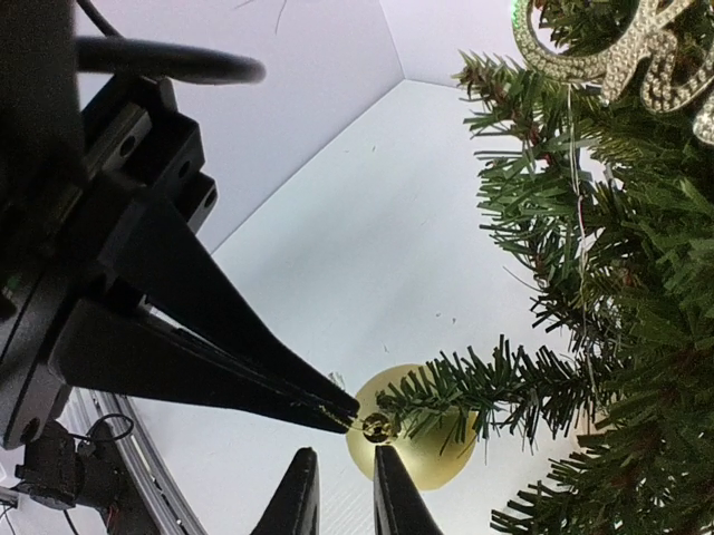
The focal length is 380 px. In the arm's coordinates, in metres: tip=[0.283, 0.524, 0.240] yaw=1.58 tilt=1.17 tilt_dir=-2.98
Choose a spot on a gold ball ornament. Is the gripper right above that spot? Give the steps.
Gold ball ornament: pixel (430, 468)
Going straight down, the gripper lands at: (446, 502)
Error right in the image ≈ 0.018 m (measured parallel to the ground, though from here the point appears left of the landing spot)
Error up in the image ≈ 0.001 m
Image right, in the arm's axes = (cos(yaw), sin(yaw)) = (cos(1.58), sin(1.58)) = (-0.009, 1.000)
Image up, in the arm's axes = (-sin(yaw), cos(yaw)) = (-1.000, -0.009)
Move = error right * image right + error up * image up = 0.018 * (-0.009, 1.000) + 0.001 * (-1.000, -0.009) = (-0.001, 0.018) m
Target = tip + move = (0.283, 0.524) + (-0.001, 0.018) = (0.282, 0.542) m
Length of the move = sqrt((-0.001)^2 + 0.018^2) = 0.018 m
Lined up (within 0.02 m)? 0.018 < 0.02, so yes
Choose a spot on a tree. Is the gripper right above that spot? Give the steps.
Tree: pixel (529, 194)
Going straight down, the gripper lands at: (446, 502)
Error right in the image ≈ 0.064 m
Error up in the image ≈ 0.056 m
Image right, in the arm's axes = (cos(yaw), sin(yaw)) = (cos(1.58), sin(1.58)) = (-0.009, 1.000)
Image up, in the arm's axes = (-sin(yaw), cos(yaw)) = (-1.000, -0.009)
Move = error right * image right + error up * image up = 0.064 * (-0.009, 1.000) + 0.056 * (-1.000, -0.009) = (-0.057, 0.063) m
Target = tip + move = (0.283, 0.524) + (-0.057, 0.063) = (0.226, 0.587) m
Length of the move = sqrt((-0.057)^2 + 0.063^2) = 0.085 m
Lined up (within 0.02 m)? 0.085 >= 0.02, so no
